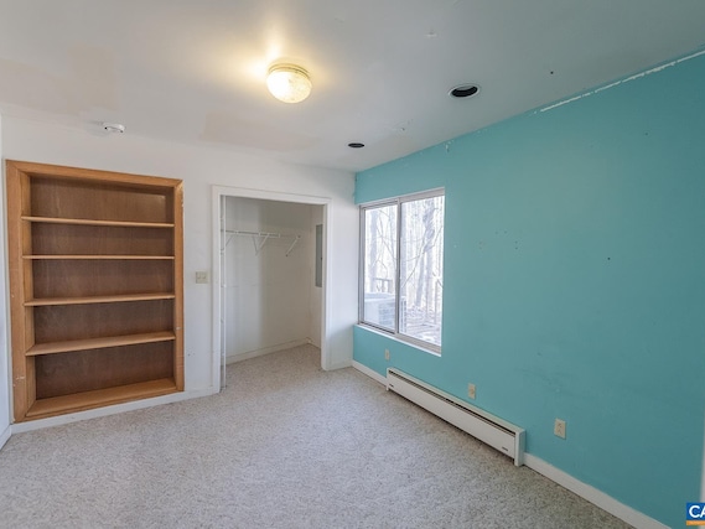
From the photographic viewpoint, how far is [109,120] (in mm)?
2476

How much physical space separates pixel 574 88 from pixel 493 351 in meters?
1.73

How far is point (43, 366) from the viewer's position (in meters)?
2.84

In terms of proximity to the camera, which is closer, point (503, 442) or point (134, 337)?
point (503, 442)

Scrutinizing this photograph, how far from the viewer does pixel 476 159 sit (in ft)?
8.68

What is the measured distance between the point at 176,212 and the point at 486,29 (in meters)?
2.72

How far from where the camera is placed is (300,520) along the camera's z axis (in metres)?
1.81

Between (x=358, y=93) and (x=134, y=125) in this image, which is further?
(x=134, y=125)

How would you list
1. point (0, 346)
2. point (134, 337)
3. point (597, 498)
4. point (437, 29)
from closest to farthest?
point (437, 29) < point (597, 498) < point (0, 346) < point (134, 337)

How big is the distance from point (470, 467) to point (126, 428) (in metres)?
2.57

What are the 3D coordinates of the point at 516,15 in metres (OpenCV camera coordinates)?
(0.65, -0.99, 1.38)

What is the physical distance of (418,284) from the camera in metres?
3.36

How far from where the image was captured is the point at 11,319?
2463mm

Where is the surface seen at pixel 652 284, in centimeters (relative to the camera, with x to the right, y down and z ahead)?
(151, 10, 177)

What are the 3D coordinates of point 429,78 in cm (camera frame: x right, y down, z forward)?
(41, -100, 186)

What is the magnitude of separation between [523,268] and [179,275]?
282 centimetres

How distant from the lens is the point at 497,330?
8.21ft

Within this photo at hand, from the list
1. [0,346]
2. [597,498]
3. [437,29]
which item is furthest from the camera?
[0,346]

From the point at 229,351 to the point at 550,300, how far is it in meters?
3.54

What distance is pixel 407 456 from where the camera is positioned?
7.81 feet

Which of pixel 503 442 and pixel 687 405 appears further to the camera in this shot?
pixel 503 442

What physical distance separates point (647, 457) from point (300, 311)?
12.8 ft

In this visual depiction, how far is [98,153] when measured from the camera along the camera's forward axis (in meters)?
2.72
